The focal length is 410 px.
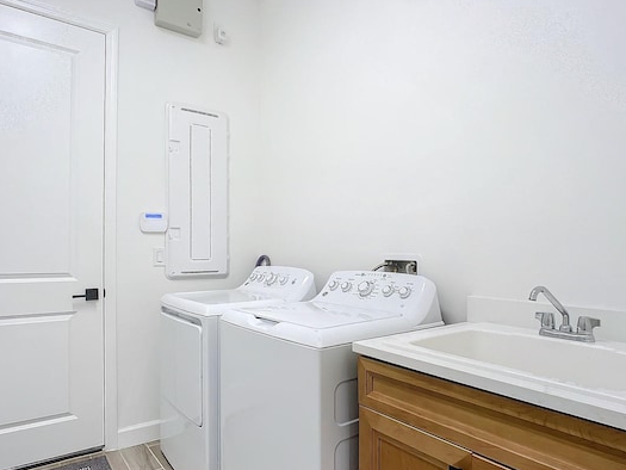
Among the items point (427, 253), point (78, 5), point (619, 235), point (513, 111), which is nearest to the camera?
point (619, 235)

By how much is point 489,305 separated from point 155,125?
6.79 ft

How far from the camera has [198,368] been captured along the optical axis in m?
1.74

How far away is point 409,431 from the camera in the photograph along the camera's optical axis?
1.05 m

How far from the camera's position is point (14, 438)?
1.96 meters

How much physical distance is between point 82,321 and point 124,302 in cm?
23

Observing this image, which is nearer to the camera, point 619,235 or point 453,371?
point 453,371

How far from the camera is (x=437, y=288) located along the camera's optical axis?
1728mm

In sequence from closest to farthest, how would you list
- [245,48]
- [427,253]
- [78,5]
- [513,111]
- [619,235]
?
[619,235] < [513,111] < [427,253] < [78,5] < [245,48]

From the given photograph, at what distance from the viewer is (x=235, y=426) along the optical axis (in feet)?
5.04

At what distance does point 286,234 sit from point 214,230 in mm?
474

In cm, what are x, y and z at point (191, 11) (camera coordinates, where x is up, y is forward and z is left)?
(136, 255, 75)

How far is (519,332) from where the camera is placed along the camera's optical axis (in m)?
1.36

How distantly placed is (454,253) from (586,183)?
51 cm

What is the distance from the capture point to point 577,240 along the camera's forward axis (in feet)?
4.36

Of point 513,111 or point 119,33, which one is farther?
point 119,33

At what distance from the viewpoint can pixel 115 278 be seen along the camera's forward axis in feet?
7.46

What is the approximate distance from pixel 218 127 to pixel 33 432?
2022 mm

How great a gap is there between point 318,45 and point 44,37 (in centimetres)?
147

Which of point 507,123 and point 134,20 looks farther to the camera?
point 134,20

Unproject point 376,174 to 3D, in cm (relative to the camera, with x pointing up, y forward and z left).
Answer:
(29, 203, -31)

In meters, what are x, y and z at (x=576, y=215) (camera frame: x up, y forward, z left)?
(0.06, 1.34, -0.84)

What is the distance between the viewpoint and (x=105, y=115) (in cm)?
230
